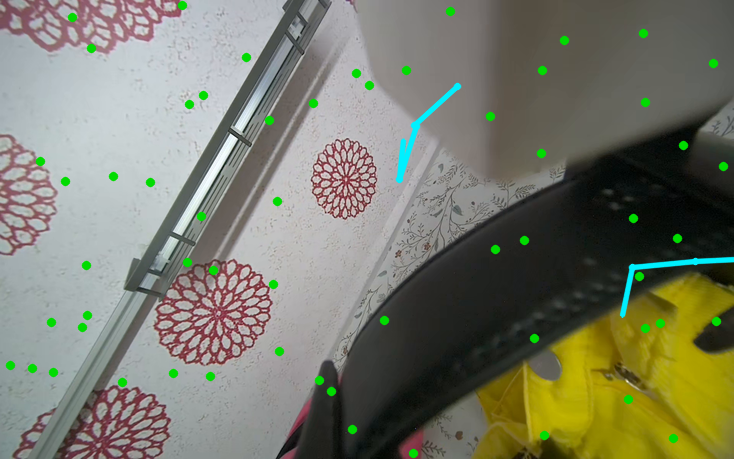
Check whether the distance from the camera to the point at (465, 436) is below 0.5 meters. Yes.
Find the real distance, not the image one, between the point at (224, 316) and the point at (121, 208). 0.247 meters.
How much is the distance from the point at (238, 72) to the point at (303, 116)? 0.129 meters.
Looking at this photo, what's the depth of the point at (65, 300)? 0.393 meters.
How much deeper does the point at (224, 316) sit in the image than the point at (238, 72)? 0.073 meters.
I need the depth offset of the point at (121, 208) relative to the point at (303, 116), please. -0.108 meters.
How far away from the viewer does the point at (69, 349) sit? 0.407 meters.
